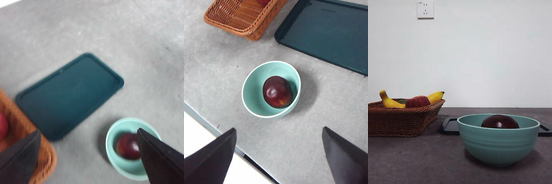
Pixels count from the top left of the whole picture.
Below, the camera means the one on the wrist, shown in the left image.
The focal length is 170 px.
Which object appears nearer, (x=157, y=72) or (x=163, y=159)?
(x=163, y=159)

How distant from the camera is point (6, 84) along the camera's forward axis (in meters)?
0.46

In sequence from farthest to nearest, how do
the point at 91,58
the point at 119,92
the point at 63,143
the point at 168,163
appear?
1. the point at 91,58
2. the point at 119,92
3. the point at 63,143
4. the point at 168,163

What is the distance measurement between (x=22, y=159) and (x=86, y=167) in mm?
304

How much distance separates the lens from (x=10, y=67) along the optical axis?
1.597 ft

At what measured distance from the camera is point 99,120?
0.43 m

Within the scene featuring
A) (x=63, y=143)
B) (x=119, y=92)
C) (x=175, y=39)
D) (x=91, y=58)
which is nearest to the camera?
(x=63, y=143)

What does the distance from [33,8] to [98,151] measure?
55.9cm

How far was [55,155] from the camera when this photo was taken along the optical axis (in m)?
0.32

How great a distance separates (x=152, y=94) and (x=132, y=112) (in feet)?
0.28

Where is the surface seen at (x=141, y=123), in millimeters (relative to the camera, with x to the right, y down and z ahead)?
(109, 70, 387)

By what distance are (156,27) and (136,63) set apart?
0.22m

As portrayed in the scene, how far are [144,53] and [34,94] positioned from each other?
37.5 centimetres

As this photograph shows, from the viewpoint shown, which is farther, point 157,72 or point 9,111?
point 157,72

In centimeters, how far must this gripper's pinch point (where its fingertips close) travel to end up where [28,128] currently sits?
24.9

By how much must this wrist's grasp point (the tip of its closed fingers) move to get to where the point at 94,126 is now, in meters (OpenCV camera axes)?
(0.007, 0.055, 0.299)

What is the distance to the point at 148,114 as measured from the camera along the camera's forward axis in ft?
1.51

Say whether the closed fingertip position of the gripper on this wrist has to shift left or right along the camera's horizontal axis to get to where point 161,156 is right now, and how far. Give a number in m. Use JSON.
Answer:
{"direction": "right", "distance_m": 0.035}

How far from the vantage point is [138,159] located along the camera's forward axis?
0.37 meters

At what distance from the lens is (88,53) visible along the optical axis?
0.54 m

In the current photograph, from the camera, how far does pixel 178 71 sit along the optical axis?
1.818ft

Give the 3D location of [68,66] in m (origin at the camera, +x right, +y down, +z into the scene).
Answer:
(-0.069, -0.076, 0.509)

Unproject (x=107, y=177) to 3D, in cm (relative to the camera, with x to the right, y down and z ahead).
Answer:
(3.2, 18.0, 36.8)

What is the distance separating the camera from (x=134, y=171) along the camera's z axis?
36.3 centimetres

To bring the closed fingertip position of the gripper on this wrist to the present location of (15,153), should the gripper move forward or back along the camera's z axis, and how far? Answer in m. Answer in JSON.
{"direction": "back", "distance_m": 0.035}

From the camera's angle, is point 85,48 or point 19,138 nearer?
point 19,138

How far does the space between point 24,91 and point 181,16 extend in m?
0.69
